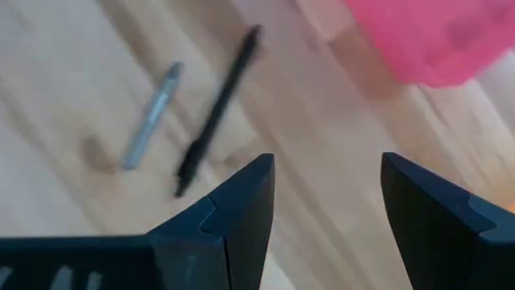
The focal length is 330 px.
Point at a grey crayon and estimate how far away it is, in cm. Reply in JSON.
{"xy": [166, 90], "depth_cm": 25.5}
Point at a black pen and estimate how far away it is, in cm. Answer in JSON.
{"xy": [196, 153], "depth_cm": 25.3}
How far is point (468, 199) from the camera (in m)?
0.07
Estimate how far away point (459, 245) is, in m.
0.07
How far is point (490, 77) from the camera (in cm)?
28.6
